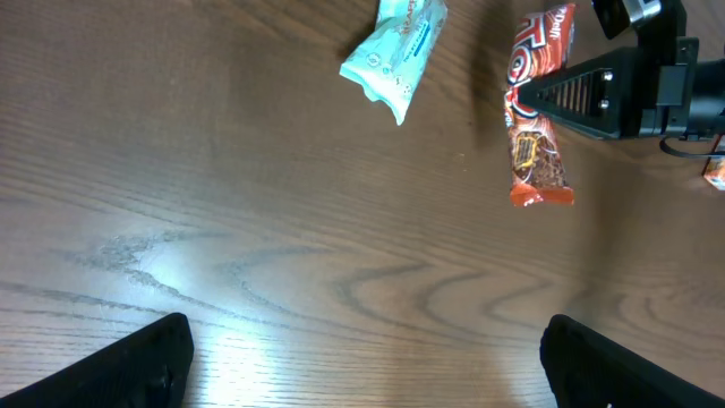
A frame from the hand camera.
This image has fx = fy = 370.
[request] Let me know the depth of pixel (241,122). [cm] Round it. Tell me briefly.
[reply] From the lens, pixel (241,122) is about 33 centimetres away.
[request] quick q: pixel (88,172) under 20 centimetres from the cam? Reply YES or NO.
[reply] NO
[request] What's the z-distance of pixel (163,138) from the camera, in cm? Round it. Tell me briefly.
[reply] The range from the camera to pixel (163,138) is 31 centimetres.
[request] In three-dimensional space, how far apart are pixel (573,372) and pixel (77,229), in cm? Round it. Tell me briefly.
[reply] As the crow flies, pixel (573,372) to pixel (77,229) is 35 centimetres.
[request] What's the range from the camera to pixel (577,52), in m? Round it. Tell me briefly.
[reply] Seen from the camera, pixel (577,52) lies at a depth of 0.45 metres.
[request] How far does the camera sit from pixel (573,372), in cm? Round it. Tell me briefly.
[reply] Pixel (573,372) sits 8 centimetres from the camera.
